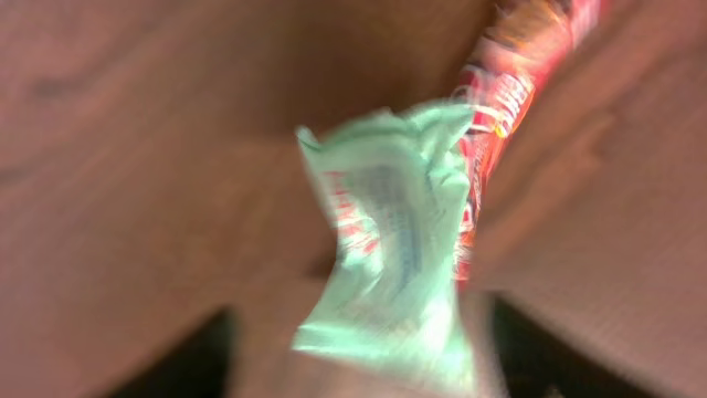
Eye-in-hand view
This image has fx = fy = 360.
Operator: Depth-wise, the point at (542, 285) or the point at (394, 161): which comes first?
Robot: That's the point at (394, 161).
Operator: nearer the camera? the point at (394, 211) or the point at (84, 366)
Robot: The point at (394, 211) is the nearer one.
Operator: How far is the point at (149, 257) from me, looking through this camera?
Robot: Roughly 219 mm.
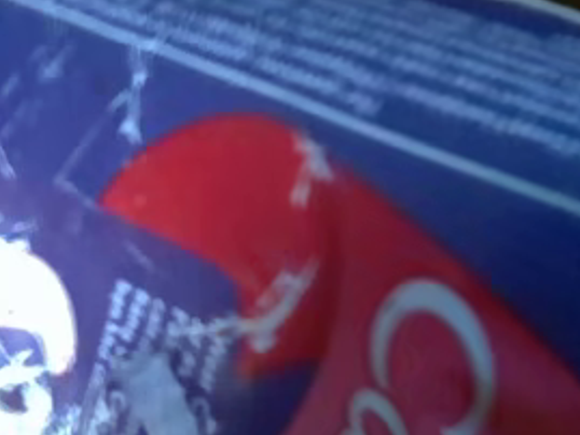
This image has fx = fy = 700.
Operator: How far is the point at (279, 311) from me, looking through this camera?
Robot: Roughly 68 mm.
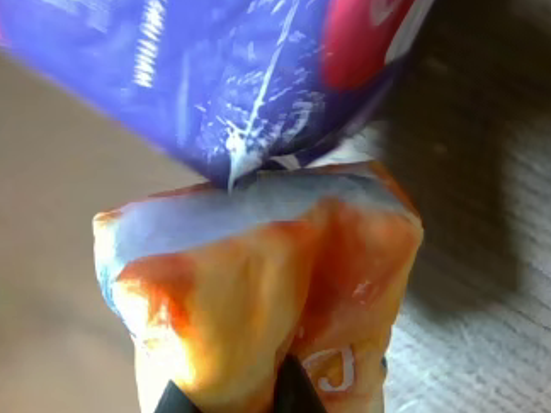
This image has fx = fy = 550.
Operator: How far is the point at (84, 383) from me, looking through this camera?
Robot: Roughly 222 mm.
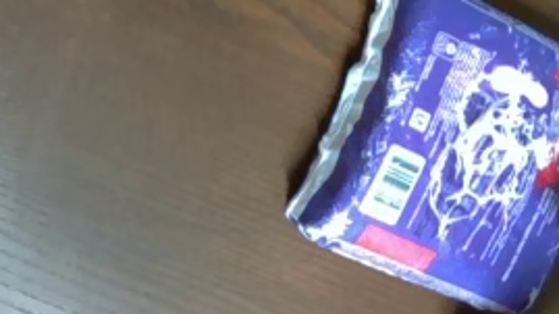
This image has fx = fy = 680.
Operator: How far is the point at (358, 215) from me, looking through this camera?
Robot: Roughly 301 mm.
